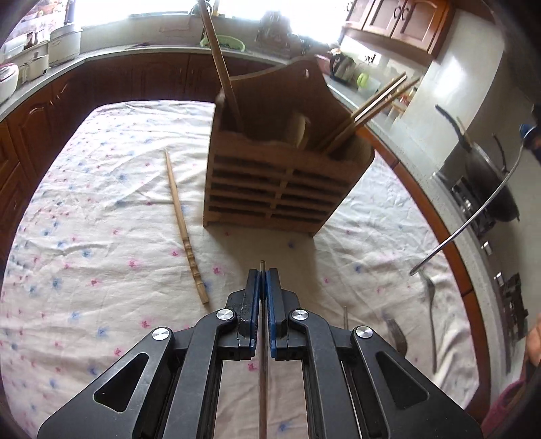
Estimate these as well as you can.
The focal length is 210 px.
Q1. Next: the surface at (x=179, y=328) or the wooden chopstick at (x=182, y=226), which is closer to the camera? Don't guess: give N/A if it isn't shown.
A1. The surface at (x=179, y=328).

Q2. If you stretched a string from the wooden utensil holder at (x=284, y=188) straight to the surface at (x=255, y=68), how long would it be? Don't guess: give N/A if it isn't shown.
A2. 120.7 centimetres.

Q3. What distance separates the surface at (x=287, y=388) from the camera?
A3. 14.5 centimetres.

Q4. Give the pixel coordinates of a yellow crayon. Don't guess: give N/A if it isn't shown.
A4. N/A

Q5. Can you estimate how far the wooden stick at (x=221, y=68) is from the surface at (x=165, y=265)? Don't guess: give N/A if it isn't shown.
A5. 18.6 centimetres.

